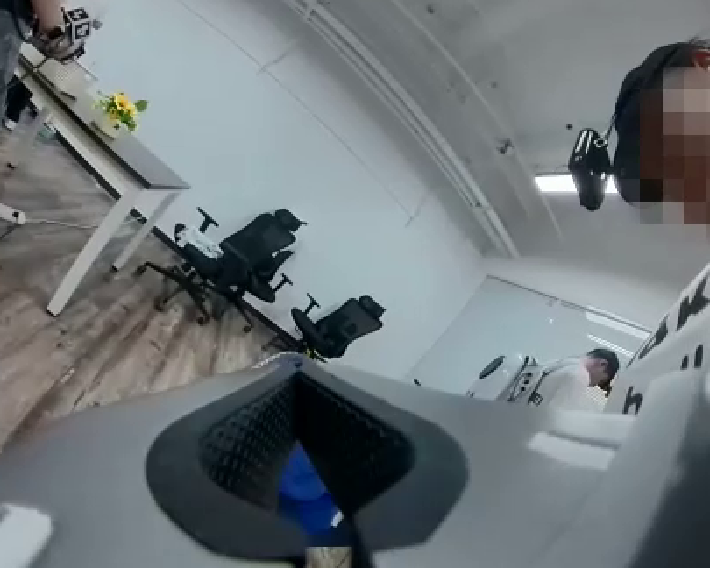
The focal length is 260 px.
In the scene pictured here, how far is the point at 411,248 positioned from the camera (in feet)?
10.715

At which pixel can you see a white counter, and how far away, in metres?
(102, 151), 0.549 metres

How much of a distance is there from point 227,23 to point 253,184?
187.9 centimetres

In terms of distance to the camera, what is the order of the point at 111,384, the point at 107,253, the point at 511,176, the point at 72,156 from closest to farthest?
the point at 111,384 → the point at 107,253 → the point at 72,156 → the point at 511,176

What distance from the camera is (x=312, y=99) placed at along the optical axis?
7.718ft

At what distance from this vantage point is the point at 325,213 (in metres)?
2.723

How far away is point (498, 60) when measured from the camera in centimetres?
207.4

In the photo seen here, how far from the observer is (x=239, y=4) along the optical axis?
66.72 inches

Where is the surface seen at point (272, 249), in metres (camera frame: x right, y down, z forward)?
(-0.614, -0.249, 1.900)

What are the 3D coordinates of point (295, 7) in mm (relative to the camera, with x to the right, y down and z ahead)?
(-421, -2585, 1627)

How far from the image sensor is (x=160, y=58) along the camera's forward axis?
1564 millimetres

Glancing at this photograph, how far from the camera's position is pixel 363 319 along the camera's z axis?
2.790 m

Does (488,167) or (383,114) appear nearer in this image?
(383,114)

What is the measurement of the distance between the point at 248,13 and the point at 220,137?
5.090 feet

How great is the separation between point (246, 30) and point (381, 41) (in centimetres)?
150.8

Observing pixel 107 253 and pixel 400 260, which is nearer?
pixel 107 253

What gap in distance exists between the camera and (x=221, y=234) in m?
2.349

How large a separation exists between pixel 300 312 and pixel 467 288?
2.444 metres
